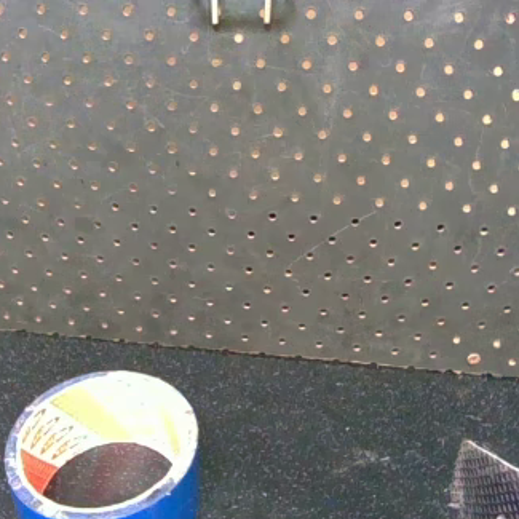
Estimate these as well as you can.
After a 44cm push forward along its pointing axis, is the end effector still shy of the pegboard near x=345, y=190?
No.
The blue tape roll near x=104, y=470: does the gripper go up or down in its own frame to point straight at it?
down
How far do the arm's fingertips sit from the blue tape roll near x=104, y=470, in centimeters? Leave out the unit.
20.6
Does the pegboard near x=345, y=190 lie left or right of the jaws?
right
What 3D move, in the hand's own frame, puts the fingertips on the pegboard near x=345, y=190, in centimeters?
right 7.6, down 2.3, forward 23.8
